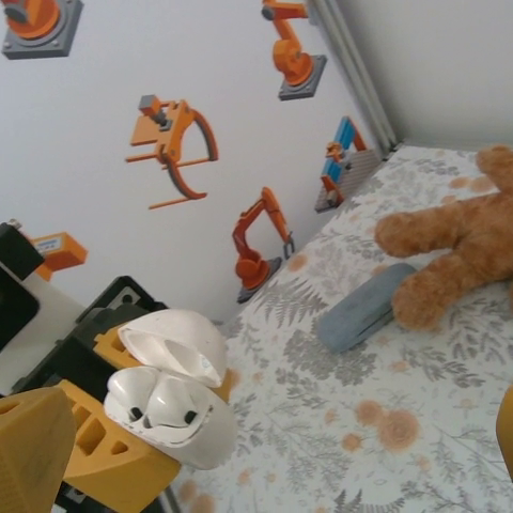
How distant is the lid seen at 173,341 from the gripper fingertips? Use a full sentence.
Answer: The gap from the gripper tips to the lid seen at 173,341 is around 2.1 inches.
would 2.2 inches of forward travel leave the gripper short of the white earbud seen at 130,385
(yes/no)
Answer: no
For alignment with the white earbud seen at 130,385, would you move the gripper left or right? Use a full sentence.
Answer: In this image, the white earbud seen at 130,385 sits on the gripper's left.
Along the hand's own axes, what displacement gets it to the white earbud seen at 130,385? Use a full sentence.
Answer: Measured from the fingertips in the gripper's own frame, the white earbud seen at 130,385 lies 1.9 inches to the left, 1.0 inches down and 1.3 inches forward.
